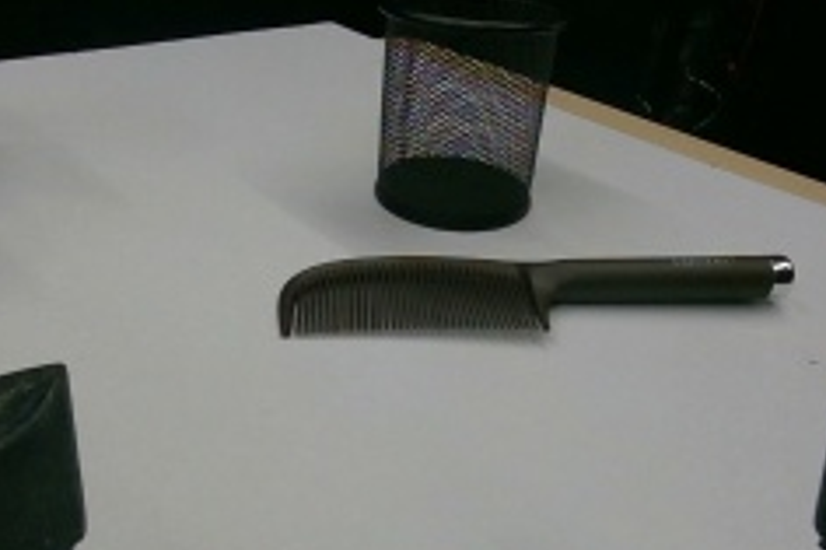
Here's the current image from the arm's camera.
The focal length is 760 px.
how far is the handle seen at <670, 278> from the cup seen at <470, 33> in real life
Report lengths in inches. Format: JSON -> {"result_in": 5.2}
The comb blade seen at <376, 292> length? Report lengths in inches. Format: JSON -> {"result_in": 4.0}
